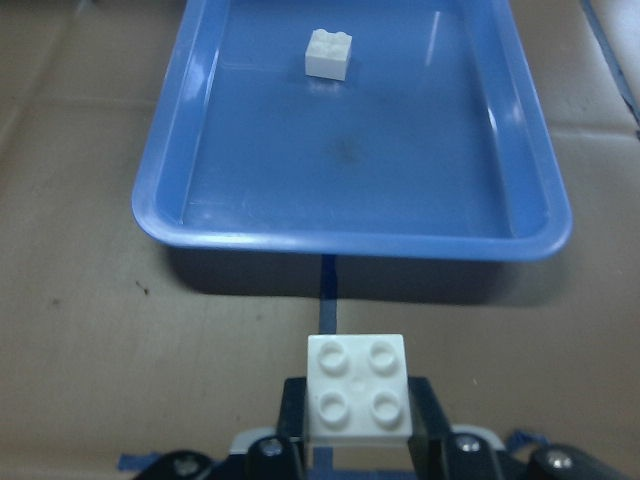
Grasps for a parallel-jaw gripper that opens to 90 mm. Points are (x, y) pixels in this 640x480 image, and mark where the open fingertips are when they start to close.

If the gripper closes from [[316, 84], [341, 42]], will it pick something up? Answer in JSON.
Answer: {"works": true}

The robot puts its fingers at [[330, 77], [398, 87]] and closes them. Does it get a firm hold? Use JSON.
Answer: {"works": false, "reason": "finger_hits_object"}

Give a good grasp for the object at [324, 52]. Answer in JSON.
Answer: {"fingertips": [[296, 56], [361, 67]]}

